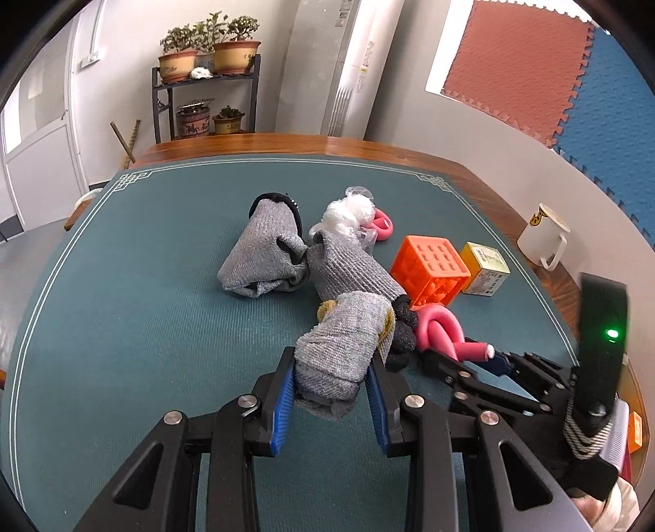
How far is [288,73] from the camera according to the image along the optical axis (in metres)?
0.986

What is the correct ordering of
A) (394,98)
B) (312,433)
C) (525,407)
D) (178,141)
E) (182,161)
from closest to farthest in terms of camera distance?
(525,407) < (312,433) < (182,161) < (178,141) < (394,98)

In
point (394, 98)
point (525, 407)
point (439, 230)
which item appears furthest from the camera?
point (394, 98)

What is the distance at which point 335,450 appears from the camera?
144 millimetres

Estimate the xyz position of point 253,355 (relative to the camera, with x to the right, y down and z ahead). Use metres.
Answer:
(-0.058, 0.051, 0.180)

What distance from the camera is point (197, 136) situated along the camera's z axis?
1.075 meters

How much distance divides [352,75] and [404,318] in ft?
4.071

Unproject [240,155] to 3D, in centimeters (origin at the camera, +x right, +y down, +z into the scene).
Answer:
(-17.8, -25.9, 42.4)

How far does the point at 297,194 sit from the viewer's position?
34.5 cm

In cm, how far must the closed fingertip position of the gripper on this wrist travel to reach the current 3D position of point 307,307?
9.2

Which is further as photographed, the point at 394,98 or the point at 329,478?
the point at 394,98

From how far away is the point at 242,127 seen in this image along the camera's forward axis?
1.271 meters

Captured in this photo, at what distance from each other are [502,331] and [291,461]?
9.96 inches

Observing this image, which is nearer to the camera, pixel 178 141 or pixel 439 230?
pixel 439 230

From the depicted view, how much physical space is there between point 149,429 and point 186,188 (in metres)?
0.337

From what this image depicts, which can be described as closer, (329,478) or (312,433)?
(329,478)

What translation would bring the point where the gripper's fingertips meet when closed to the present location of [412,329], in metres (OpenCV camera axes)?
(0.064, -0.002, 0.057)

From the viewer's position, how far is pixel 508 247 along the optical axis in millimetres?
373

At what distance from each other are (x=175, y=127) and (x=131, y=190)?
1.381m

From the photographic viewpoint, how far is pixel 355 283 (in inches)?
7.16

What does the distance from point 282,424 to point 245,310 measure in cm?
14.5

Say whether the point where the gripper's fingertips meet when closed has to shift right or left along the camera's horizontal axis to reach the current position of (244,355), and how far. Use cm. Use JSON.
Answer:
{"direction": "left", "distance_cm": 6.5}

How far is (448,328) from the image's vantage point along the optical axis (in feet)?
0.635

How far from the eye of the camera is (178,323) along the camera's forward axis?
0.603 feet

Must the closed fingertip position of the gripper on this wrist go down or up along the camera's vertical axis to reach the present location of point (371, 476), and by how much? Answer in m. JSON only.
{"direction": "down", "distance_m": 0.093}

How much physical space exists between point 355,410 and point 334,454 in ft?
0.120

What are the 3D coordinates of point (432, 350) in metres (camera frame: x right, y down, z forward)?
(0.079, 0.049, 0.179)
